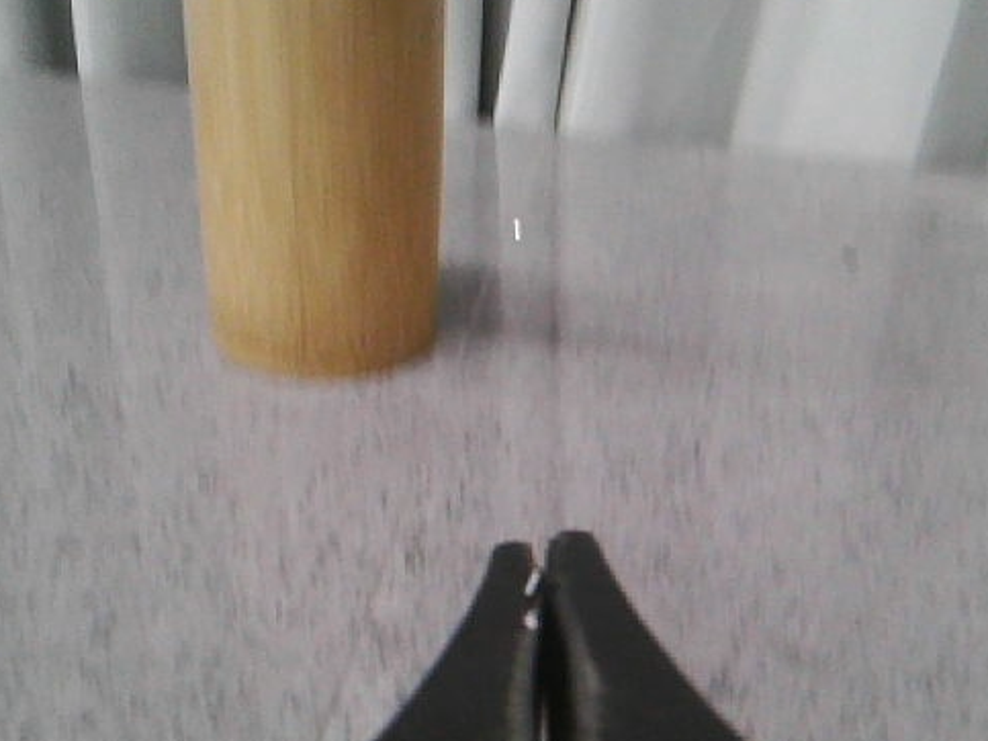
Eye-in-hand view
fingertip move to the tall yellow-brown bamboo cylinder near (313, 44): Left 6.7 centimetres; up 4.9 centimetres; forward 19.7 centimetres
